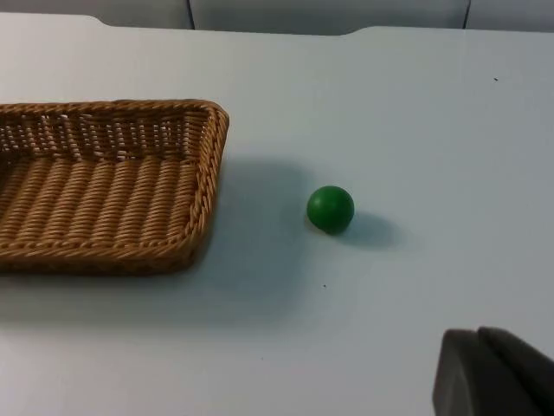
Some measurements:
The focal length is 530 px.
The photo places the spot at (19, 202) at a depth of 542 mm.
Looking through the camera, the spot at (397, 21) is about 791 mm away.
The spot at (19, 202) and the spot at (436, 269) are 415 mm apart.
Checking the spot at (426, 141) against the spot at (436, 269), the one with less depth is the spot at (436, 269).
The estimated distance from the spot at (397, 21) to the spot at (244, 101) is 302 mm.
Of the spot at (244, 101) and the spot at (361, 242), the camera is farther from the spot at (244, 101).
